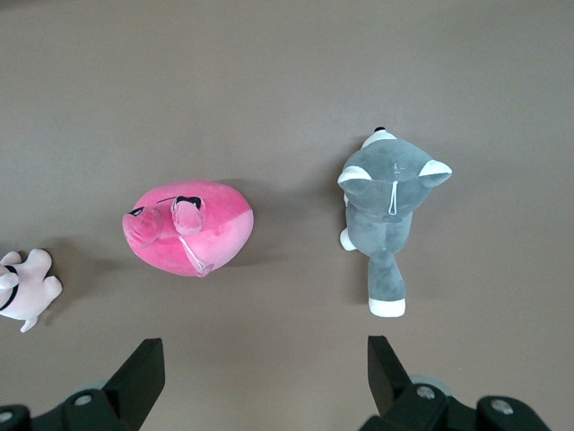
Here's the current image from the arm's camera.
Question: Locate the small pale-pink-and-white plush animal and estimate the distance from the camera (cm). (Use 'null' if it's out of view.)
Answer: (25, 289), 57.5 centimetres

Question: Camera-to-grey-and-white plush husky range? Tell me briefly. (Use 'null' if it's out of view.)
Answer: 45.5 centimetres from the camera.

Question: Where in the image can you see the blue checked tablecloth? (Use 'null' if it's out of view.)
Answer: null

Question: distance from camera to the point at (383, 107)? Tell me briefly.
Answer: Its depth is about 56.9 centimetres.

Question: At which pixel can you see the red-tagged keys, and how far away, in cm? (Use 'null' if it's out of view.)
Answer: null

